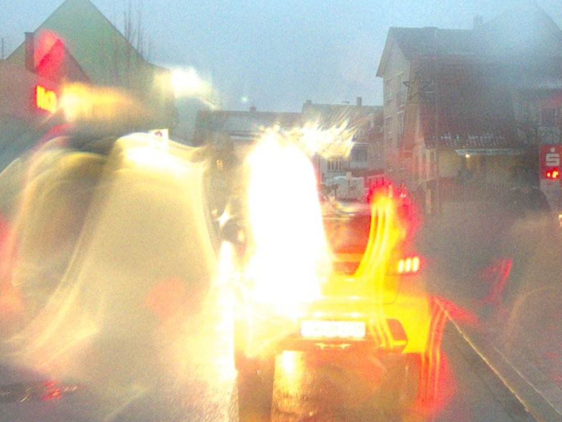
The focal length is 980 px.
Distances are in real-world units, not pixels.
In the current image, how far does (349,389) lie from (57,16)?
57.5 meters

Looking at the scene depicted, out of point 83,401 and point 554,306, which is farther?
point 554,306

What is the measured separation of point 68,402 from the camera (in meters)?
7.29

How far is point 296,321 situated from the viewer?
7.63 meters

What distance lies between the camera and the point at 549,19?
63.9m

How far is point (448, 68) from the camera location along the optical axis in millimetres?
55924

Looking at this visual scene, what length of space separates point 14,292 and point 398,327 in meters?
9.70

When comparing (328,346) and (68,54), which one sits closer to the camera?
(328,346)

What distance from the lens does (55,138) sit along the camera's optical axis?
33.3 metres

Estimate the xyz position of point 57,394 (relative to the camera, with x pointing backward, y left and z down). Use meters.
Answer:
(-7.55, 1.69, 1.33)

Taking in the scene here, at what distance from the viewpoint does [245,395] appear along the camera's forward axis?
768cm

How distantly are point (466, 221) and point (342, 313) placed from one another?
34.4m

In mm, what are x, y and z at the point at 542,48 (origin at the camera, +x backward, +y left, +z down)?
(-64344, -17511, -10364)

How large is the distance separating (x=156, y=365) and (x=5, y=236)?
8.60m

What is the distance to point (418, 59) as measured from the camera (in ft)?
184

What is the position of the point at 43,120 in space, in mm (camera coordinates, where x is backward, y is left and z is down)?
(-31156, 7431, -2708)

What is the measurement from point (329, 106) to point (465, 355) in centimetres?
312

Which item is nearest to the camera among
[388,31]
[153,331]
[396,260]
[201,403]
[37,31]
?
[201,403]

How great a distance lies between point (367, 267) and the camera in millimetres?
7659

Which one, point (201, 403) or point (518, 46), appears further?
point (518, 46)

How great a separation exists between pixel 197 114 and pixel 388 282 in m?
41.3

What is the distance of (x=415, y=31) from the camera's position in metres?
70.4

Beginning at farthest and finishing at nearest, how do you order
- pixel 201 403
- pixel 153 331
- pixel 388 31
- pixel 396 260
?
pixel 388 31 → pixel 153 331 → pixel 396 260 → pixel 201 403
